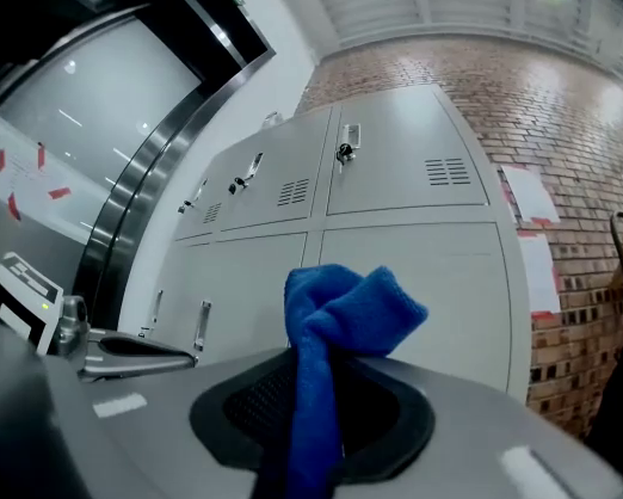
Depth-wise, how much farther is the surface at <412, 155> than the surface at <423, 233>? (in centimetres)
6.0
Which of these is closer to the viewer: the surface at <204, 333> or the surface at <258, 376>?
surface at <258, 376>
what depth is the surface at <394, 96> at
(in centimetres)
38.8
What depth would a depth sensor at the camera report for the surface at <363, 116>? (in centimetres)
39.7
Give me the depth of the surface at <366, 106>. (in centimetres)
41.1
